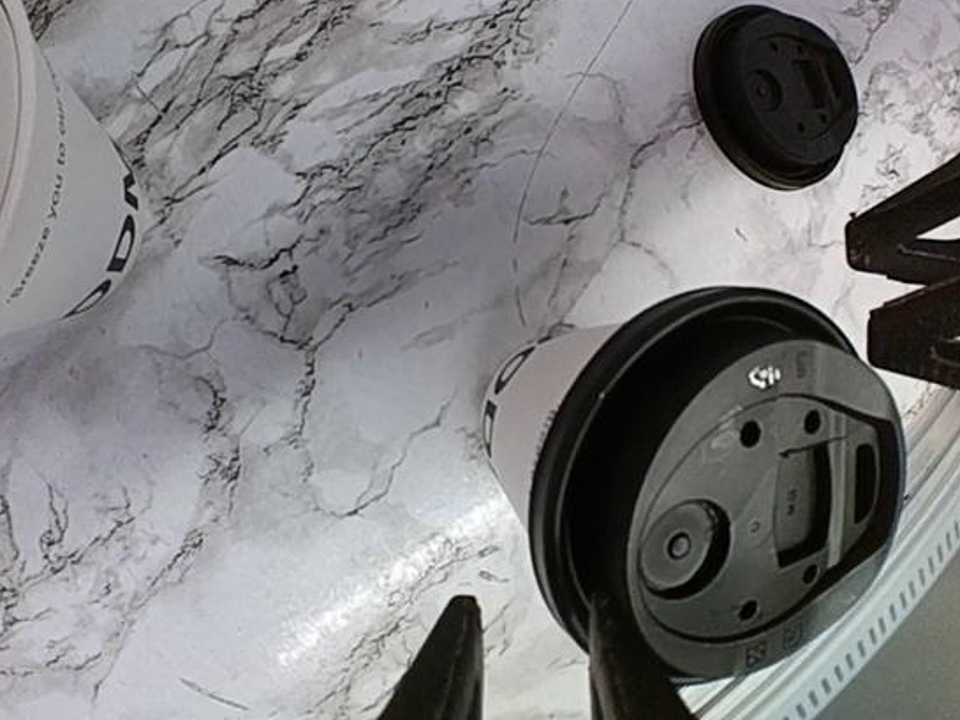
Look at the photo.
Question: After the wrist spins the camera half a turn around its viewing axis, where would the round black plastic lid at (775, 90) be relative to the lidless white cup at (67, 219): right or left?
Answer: left

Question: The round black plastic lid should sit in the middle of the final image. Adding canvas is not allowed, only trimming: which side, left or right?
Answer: left

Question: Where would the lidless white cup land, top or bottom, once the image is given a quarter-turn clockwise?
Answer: top

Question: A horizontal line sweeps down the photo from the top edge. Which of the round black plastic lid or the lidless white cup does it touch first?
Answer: the round black plastic lid

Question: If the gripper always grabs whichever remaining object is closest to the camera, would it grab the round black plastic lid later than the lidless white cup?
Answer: yes

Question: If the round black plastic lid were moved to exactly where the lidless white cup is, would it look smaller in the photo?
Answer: no

